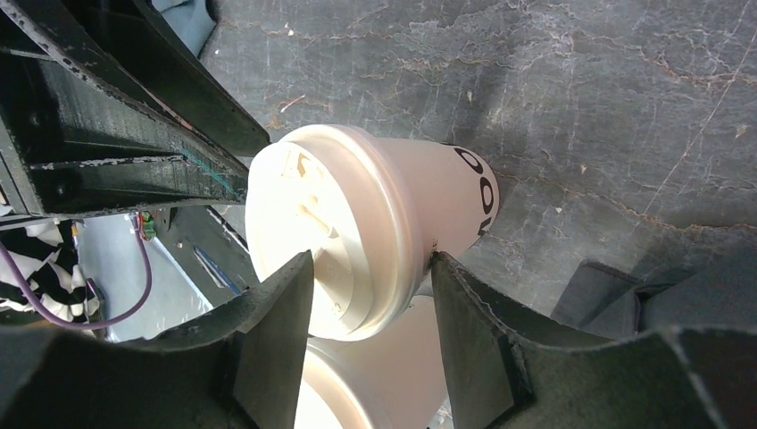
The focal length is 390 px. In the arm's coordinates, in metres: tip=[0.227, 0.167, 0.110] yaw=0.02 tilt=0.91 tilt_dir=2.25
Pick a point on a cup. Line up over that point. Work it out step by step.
Cup: pixel (371, 200)
Going straight down, the gripper lands at: (372, 259)
Error right in the image ≈ 0.012 m
Error up in the image ≈ 0.027 m
Image right, in the arm's axes = (cos(yaw), sin(yaw)) = (cos(0.02), sin(0.02)) = (1.000, 0.020)
Image up, in the arm's axes = (-sin(yaw), cos(yaw)) = (-0.020, 1.000)
Move = error right · image right + error up · image up = 0.012 · (1.000, 0.020) + 0.027 · (-0.020, 1.000) = (0.011, 0.027) m
New position = tip + move = (0.227, 0.167) + (0.011, 0.027) = (0.238, 0.194) m
Distance to move = √(0.011² + 0.027²) = 0.029 m
Lined up already (within 0.02 m)? 0.029 ≥ 0.02, so no
